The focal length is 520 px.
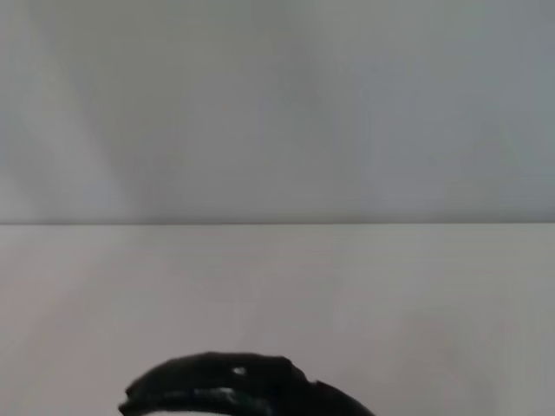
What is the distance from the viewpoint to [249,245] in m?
0.503

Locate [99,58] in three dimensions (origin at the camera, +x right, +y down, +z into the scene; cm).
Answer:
(-16.9, -13.8, 48.6)

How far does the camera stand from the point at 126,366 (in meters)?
0.421

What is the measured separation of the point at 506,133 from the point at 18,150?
1.734 ft

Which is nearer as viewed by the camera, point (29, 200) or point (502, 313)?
point (502, 313)

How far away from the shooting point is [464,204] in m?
0.444

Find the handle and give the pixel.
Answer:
(235,386)

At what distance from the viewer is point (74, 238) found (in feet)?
2.055

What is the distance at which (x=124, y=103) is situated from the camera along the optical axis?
1.675 feet

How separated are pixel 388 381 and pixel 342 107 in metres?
0.213

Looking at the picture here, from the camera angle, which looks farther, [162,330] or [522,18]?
[162,330]

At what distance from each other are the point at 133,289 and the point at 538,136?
0.372 m

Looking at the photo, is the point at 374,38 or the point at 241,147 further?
the point at 241,147

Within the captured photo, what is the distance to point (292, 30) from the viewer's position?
1.303 ft

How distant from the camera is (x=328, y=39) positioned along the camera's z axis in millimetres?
391

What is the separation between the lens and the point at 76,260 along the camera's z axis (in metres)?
0.584

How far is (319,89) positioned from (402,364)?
0.218 meters

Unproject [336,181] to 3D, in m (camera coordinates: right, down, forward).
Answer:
(0.048, -0.025, 0.478)
